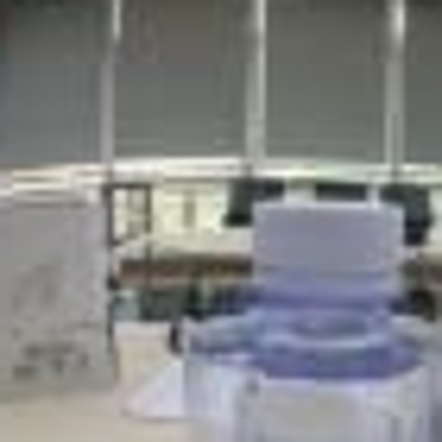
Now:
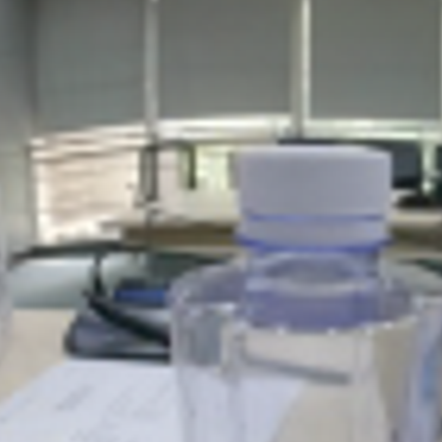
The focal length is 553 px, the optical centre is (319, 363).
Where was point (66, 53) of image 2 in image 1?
[27, 90]
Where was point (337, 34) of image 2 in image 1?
[290, 78]
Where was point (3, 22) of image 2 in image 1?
out of view
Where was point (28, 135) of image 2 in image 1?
out of view
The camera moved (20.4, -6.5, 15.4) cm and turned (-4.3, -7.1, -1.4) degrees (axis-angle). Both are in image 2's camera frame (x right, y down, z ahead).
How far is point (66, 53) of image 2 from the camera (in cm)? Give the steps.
Same point in image 1: (27, 90)
Lens distortion: too large to triangulate
Estimated depth ≈ 422.5 cm
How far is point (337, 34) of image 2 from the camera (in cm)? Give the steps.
Same point in image 1: (290, 78)
Lens distortion: too large to triangulate
Estimated depth ≈ 430.4 cm
